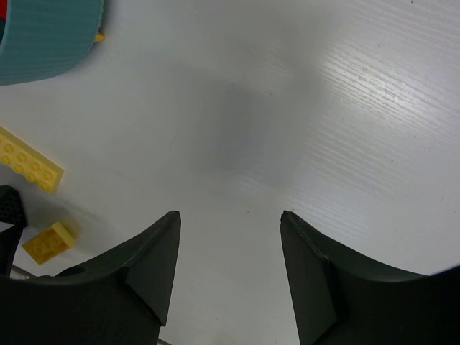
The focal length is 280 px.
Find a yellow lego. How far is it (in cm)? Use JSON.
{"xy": [39, 170], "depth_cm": 29.0}
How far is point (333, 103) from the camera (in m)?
0.212
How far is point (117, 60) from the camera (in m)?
0.235
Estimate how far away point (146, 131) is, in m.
0.256
